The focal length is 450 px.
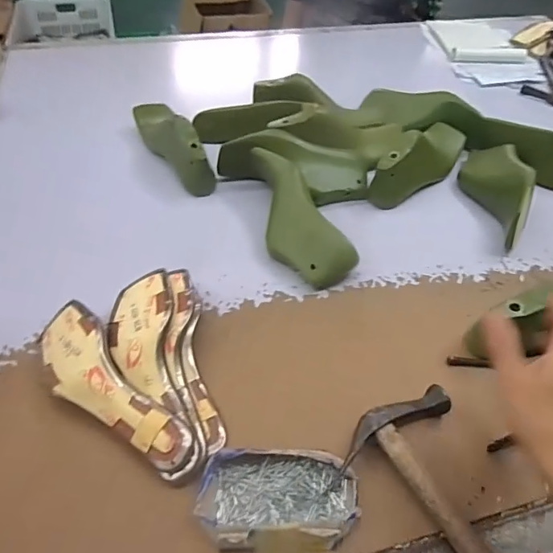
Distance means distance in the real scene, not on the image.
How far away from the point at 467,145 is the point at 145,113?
557mm

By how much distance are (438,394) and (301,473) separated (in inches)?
6.31

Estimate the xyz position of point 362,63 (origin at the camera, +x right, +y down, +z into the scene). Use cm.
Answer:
(21.4, -52.9, 111.5)

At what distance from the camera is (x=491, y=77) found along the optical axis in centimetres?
101.2

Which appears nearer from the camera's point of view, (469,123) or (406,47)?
(469,123)

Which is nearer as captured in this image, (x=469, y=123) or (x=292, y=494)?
(x=292, y=494)

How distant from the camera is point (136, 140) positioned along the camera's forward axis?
795mm

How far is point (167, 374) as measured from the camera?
0.45 meters

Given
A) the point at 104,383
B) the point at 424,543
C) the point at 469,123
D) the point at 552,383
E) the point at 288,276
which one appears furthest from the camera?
the point at 469,123

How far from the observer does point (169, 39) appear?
3.286 ft

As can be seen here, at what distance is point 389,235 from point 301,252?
0.501 feet

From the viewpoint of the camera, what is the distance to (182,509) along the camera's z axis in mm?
387

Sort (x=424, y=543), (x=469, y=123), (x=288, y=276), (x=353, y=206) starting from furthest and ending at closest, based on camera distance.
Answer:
(x=469, y=123) → (x=353, y=206) → (x=288, y=276) → (x=424, y=543)

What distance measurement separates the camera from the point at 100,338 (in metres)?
0.46

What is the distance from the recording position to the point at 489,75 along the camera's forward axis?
3.327 feet

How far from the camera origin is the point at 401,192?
0.68 metres

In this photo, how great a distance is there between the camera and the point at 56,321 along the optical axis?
496mm

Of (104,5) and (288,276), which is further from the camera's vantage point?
(104,5)

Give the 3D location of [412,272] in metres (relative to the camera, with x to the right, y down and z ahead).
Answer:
(0.183, -0.006, 0.604)

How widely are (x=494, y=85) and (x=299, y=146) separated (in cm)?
61.3

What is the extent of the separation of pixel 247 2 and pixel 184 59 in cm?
169.1

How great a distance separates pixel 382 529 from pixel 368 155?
52.7 centimetres

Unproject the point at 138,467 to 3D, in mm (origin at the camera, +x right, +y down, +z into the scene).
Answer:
(-125, 173, 408)
